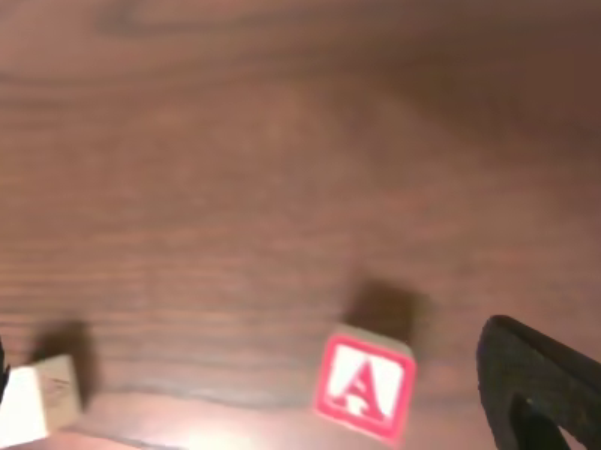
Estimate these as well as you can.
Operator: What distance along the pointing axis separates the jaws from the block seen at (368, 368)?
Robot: 6 cm
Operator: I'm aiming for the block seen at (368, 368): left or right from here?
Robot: right
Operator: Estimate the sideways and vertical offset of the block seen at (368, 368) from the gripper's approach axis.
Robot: 5 cm right, then 6 cm down
